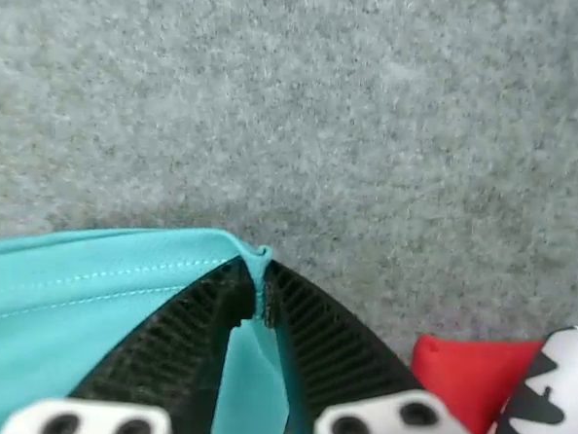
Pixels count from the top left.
depth to the spot at pixel [458, 60]:
16 centimeters.
front-most of the spot at pixel [199, 298], the teal shirt seen at [95, 287]:
The spot at pixel [199, 298].
the spot at pixel [17, 325] camera distance:
14 centimeters.
distance the spot at pixel [458, 60] to the teal shirt seen at [95, 287]:
15 centimeters.
the spot at pixel [445, 150] range from camera:
16 centimeters.
depth to the spot at pixel [27, 333]:
14 centimeters.
